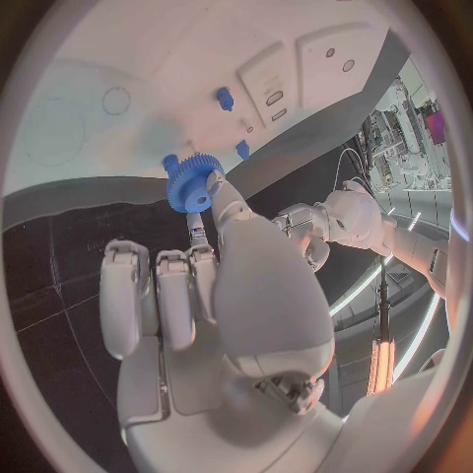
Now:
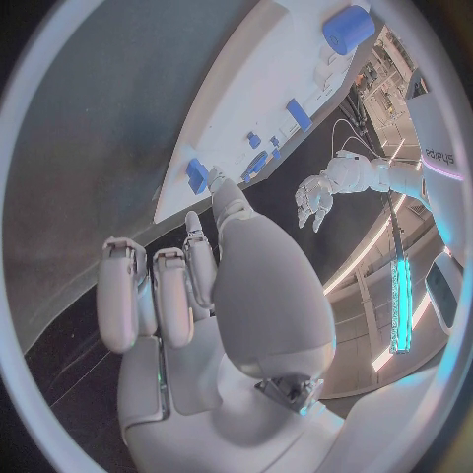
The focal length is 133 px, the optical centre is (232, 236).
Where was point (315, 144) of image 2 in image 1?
[310, 178]
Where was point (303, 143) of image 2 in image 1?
[295, 173]
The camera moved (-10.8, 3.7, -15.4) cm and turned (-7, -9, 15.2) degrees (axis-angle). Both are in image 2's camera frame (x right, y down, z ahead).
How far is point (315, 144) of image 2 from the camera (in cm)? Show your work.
Same point in image 1: (310, 178)
Lens distortion: too large to triangulate
Estimated depth ≈ 65.0 cm
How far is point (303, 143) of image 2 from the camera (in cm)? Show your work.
Same point in image 1: (295, 173)
Lens distortion: too large to triangulate
Estimated depth ≈ 67.8 cm
